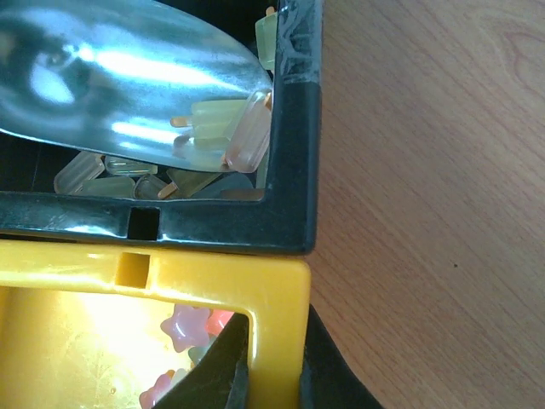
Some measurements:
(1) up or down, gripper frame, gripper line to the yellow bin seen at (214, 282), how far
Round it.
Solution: 3 centimetres up.
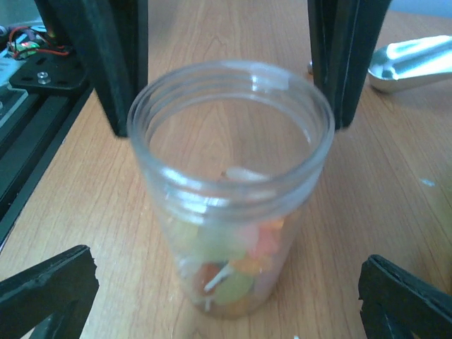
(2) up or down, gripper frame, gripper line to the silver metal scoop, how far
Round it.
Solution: 5 centimetres up.
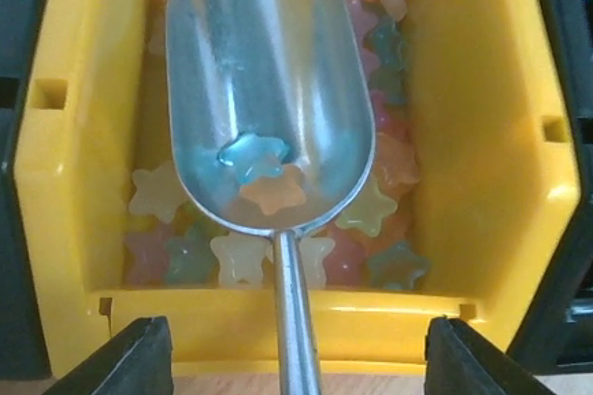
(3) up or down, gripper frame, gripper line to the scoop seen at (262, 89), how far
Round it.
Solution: 2 centimetres up.
